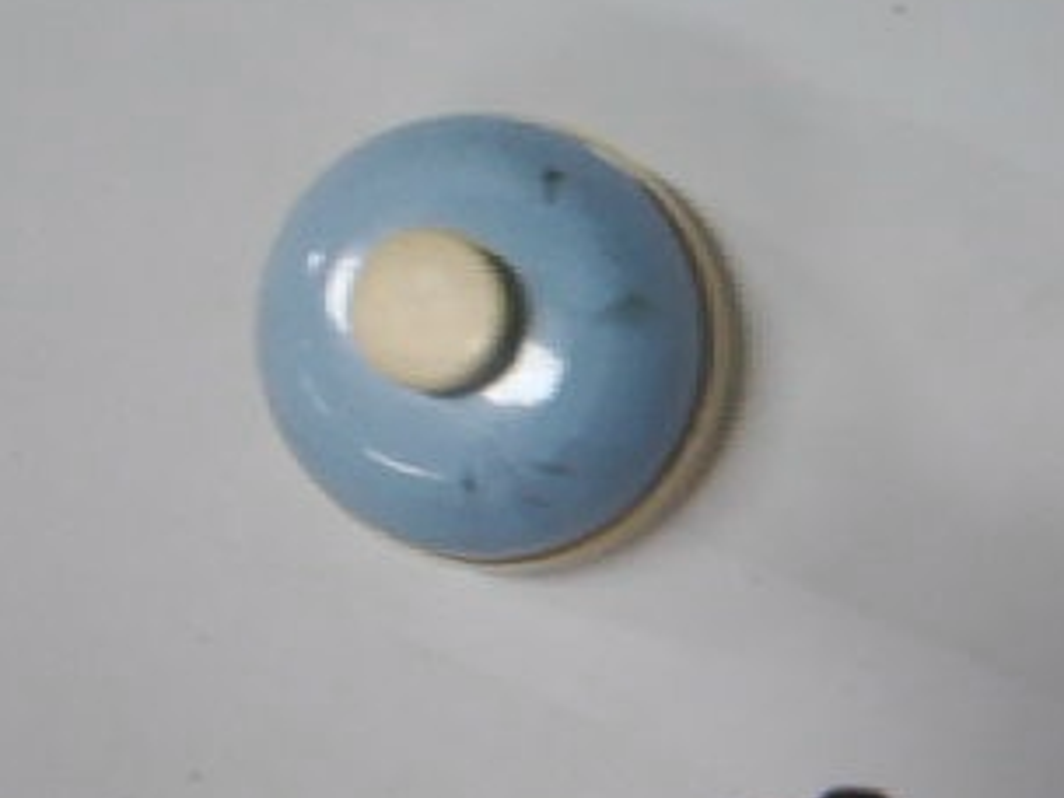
Side to side, the width of the knob at (425,306) is about 21 mm.
